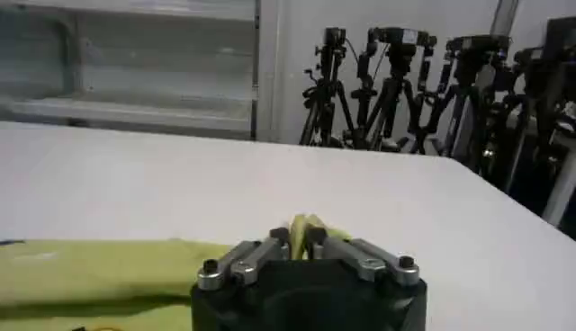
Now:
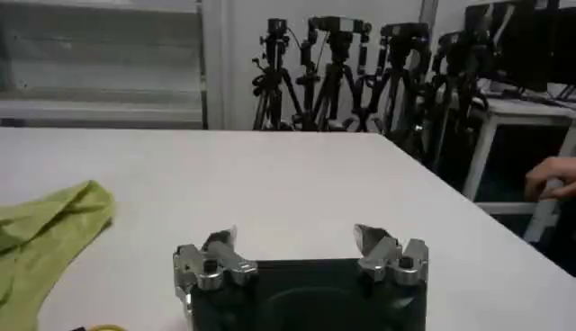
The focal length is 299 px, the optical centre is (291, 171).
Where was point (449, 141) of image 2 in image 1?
[523, 170]
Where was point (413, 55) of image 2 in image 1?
[486, 71]
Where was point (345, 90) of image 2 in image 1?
[402, 107]
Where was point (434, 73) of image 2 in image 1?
[506, 93]
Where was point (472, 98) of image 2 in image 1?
[559, 122]
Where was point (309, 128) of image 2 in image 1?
[360, 145]
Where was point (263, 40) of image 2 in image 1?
[318, 51]
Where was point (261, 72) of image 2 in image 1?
[313, 84]
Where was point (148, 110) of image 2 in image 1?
[199, 116]
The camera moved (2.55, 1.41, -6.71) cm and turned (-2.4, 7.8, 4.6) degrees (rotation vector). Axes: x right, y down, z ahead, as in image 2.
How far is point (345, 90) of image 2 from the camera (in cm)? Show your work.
In image 1: (402, 107)
Lens distortion: small
Without the rotation = (402, 107) rotated by (2.4, -7.8, -4.6) degrees = (353, 90)
Shift in x = 353 − 345 = 8 px, too small to triangulate
Depth ≈ 158.6 cm
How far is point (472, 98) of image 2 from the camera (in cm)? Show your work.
In image 1: (559, 122)
Lens distortion: small
Without the rotation = (559, 122) rotated by (2.4, -7.8, -4.6) degrees = (490, 97)
Shift in x = 490 − 472 = 18 px
Pixels from centre = 490 − 291 = 199 px
Depth = (focal length × move right − pixels from centre × move ahead) / shift = (299 × 2.55 − 199 × (-6.71)) / 18 = (762.45 − (-1335.29)) / 18 = 2097.74 / 18 = 116.5 cm
